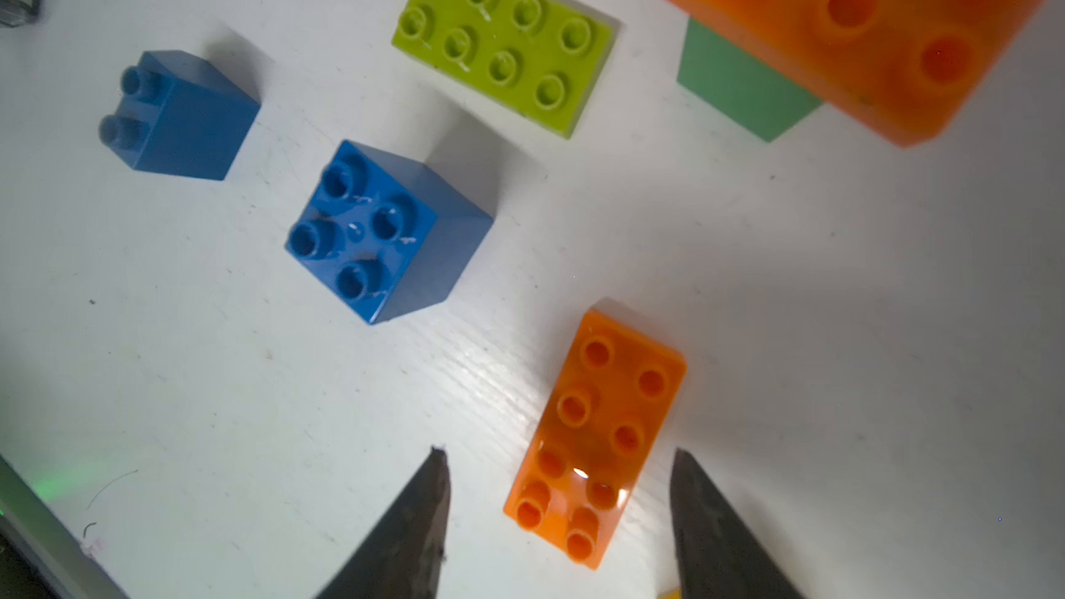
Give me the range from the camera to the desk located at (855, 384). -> ~11.4 cm
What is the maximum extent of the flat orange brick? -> ~6.4 cm
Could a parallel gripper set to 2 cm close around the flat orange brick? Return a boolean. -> false
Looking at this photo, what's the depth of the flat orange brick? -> ~11.7 cm
